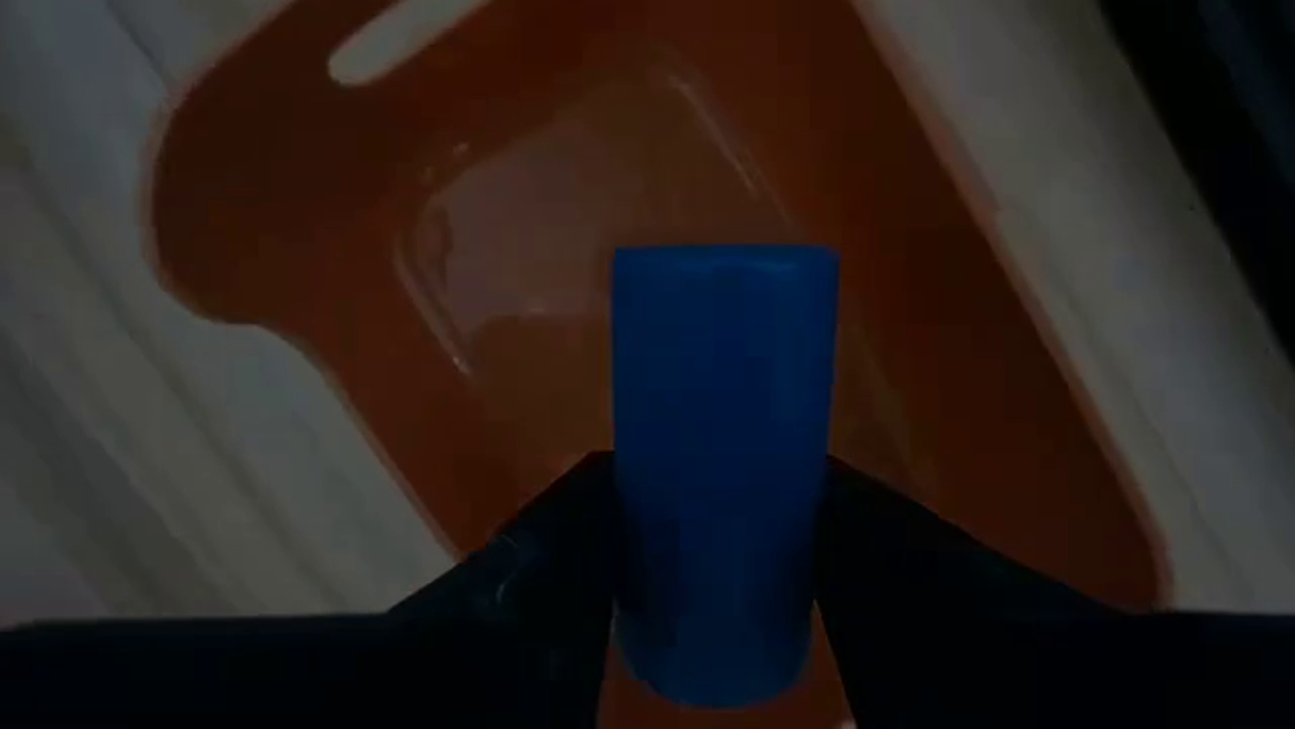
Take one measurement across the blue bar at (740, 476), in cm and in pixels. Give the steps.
True span ≈ 2.7 cm
Opposite edges: (616, 476), (822, 476)
Span in pixels = 822 − 616 = 206 px
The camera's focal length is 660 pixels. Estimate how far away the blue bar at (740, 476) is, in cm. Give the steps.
Distance = focal length × true span / span in pixels = 660 × 2.7 / 206 = 8.7 cm
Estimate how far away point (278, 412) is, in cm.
16.1
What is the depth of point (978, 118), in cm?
14.6
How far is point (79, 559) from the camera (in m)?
0.168
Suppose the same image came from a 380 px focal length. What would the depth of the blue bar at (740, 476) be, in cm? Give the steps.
Distance = focal length × true span / span in pixels = 380 × 2.7 / 206 = 5.0 cm
